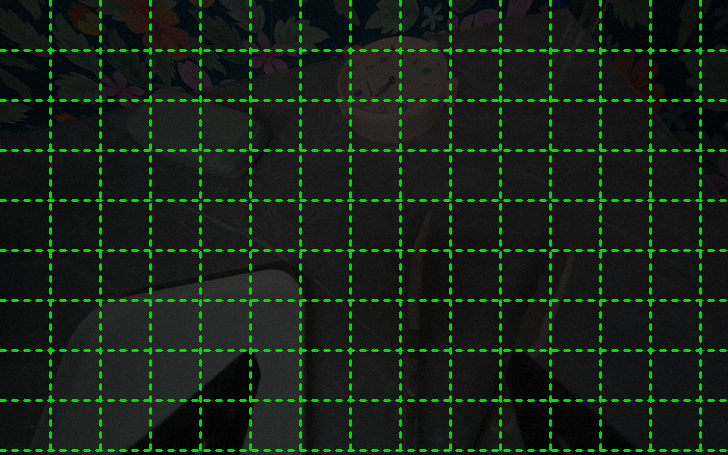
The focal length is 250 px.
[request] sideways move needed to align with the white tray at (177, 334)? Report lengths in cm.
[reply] left 18.1
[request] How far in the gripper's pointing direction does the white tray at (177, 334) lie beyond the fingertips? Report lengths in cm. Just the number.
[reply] 10.1
